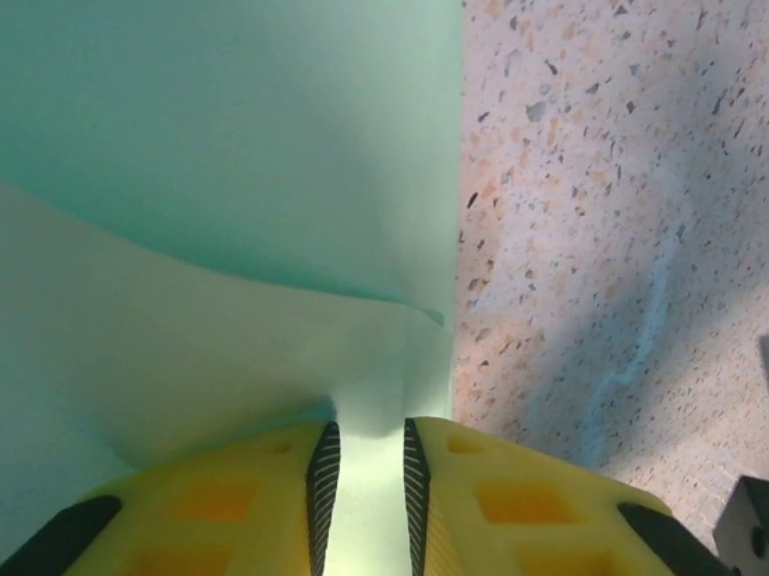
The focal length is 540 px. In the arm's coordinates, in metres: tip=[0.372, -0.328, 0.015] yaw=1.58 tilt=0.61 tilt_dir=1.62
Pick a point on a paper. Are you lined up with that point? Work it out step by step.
Paper: pixel (192, 117)
Spot straight below the gripper: (356, 429)
Offset right in the image ≈ -0.021 m
Offset up in the image ≈ 0.058 m
Image right, in the arm's axes = (cos(yaw), sin(yaw)) = (cos(1.58), sin(1.58)) = (-0.009, 1.000)
Image up, in the arm's axes = (-sin(yaw), cos(yaw)) = (-1.000, -0.009)
Move = offset right × image right + offset up × image up = -0.021 × (-0.009, 1.000) + 0.058 × (-1.000, -0.009) = (-0.058, -0.022) m
New position = tip + move = (0.372, -0.328) + (-0.058, -0.022) = (0.314, -0.350) m
Distance to move = √((-0.058)² + (-0.022)²) = 0.062 m
Lined up (within 0.02 m)? 0.062 ≥ 0.02, so no
